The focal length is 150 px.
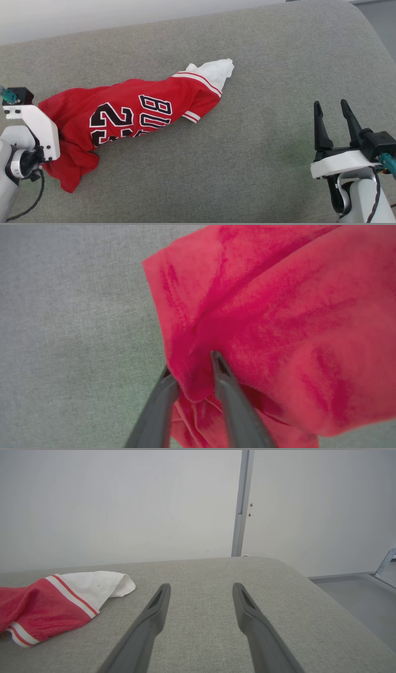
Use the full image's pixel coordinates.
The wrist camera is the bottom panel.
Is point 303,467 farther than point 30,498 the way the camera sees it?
Yes

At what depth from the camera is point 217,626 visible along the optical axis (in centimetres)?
23.1

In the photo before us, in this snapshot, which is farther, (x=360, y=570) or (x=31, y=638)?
(x=360, y=570)

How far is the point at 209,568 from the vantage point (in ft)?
1.271

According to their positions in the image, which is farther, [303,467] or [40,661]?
[303,467]

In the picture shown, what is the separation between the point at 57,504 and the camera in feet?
1.517

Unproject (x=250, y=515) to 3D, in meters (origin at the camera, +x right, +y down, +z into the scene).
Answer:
(0.216, -0.190, 0.621)

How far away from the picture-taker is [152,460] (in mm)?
453

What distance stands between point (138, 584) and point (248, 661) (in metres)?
0.239

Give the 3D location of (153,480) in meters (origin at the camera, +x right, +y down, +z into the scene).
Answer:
(-0.138, -0.255, 0.479)

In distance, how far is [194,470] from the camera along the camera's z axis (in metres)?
0.483

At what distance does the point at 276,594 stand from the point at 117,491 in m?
0.528

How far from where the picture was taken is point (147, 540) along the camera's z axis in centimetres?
56.5

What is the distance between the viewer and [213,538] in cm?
60.2

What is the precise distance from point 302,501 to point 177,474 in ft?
1.695

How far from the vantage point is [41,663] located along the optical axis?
17.8 centimetres

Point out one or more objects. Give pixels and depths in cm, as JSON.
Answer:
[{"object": "metal post", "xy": [243, 502], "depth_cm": 57.5}, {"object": "garment", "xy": [46, 605], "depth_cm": 19.6}]

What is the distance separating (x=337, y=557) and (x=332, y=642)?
2.594 feet
